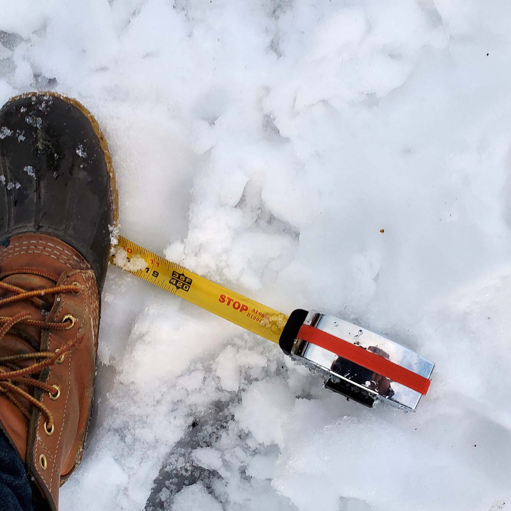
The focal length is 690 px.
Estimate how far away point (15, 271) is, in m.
0.490
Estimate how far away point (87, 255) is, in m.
0.516
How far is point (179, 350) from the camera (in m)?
0.528
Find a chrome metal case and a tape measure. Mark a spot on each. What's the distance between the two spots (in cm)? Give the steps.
Chrome metal case: pixel (348, 369), depth ≈ 45.0 cm
Tape measure: pixel (296, 333), depth ≈ 47.4 cm
Difference across the image ≈ 3.9 cm
Depth difference = 47.4 - 45.0 = 2.4 cm
Total distance = √(difference across the image² + depth difference²) = √(3.9² + 2.4²) = 4.6 cm
